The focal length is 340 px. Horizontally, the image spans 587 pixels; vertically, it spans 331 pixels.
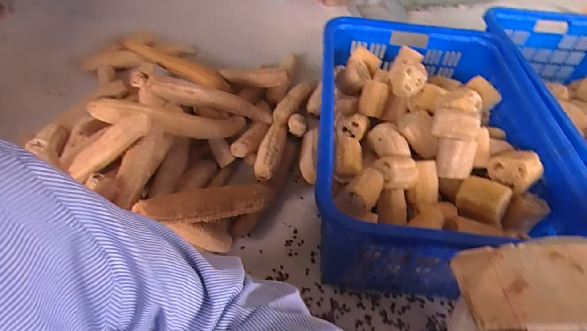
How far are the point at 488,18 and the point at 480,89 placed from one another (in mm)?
349

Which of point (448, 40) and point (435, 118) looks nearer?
point (435, 118)

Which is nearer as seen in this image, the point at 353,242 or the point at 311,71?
the point at 353,242

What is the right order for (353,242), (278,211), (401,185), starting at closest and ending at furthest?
(353,242), (401,185), (278,211)

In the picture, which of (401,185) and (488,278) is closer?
(488,278)

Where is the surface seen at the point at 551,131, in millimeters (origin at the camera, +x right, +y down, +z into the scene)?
(623, -81, 819)

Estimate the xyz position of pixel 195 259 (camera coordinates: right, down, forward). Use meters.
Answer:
(-0.094, 0.090, 0.327)

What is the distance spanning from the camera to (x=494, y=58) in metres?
1.122

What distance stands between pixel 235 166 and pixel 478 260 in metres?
0.828

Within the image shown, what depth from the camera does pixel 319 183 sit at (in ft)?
2.220

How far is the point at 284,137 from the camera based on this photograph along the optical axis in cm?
121.4

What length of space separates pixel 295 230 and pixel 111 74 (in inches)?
44.29

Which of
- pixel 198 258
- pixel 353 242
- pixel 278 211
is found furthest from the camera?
pixel 278 211

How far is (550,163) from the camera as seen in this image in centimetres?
80.3

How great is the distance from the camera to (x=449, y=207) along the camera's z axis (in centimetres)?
80.2

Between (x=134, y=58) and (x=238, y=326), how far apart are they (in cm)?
153.6

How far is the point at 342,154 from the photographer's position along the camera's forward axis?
78.2 centimetres

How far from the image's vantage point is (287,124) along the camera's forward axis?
119.2 centimetres

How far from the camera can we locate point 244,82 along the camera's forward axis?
4.366 feet

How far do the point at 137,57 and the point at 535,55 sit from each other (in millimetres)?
1683

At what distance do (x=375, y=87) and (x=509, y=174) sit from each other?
374 mm

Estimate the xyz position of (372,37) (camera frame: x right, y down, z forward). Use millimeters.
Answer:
(277, -445, 1184)

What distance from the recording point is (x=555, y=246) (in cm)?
45.8
